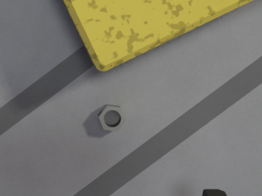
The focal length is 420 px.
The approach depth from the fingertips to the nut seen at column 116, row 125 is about 1.4 in.
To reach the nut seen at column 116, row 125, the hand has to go right.
